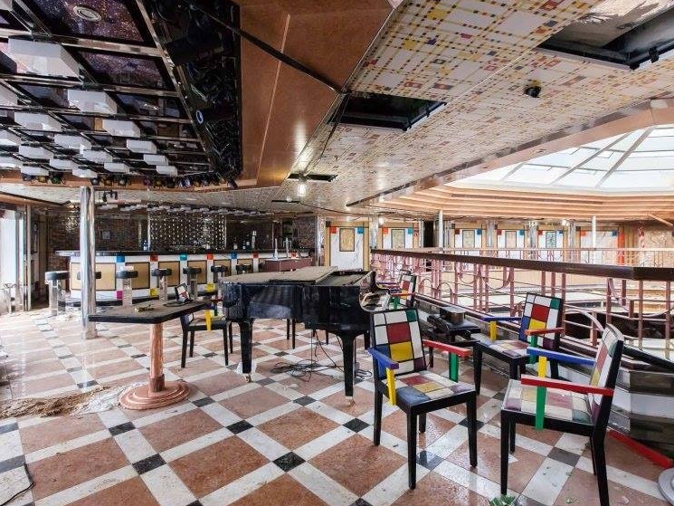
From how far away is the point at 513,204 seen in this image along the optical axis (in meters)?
11.3

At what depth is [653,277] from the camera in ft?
7.10

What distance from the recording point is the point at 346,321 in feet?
10.2

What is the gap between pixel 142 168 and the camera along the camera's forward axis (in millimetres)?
5599

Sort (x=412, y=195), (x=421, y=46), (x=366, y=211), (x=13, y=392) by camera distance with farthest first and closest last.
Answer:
(x=366, y=211) > (x=412, y=195) > (x=13, y=392) > (x=421, y=46)

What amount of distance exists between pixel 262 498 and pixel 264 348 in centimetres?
301

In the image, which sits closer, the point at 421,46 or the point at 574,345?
the point at 421,46

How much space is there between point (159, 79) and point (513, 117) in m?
3.03

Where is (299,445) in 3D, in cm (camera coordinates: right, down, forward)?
(-26, 136, 252)

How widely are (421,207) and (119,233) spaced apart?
9203 millimetres

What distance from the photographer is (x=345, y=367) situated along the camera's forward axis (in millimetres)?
3109

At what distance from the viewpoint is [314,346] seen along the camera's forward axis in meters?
4.94

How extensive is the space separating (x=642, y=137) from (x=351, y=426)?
38.2 feet

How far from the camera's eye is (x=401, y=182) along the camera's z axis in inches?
266

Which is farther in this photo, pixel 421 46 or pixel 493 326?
pixel 493 326

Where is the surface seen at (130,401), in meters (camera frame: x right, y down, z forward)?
(-1.83, 1.32, 3.27)

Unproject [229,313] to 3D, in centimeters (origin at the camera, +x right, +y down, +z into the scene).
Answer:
(-103, 59, 350)

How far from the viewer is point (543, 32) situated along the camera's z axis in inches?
73.6

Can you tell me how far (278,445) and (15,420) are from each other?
2261 millimetres

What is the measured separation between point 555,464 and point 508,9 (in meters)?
2.61

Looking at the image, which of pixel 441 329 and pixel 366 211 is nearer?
pixel 441 329

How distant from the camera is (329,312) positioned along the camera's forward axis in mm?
3179

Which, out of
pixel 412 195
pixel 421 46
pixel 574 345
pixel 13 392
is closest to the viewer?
pixel 421 46
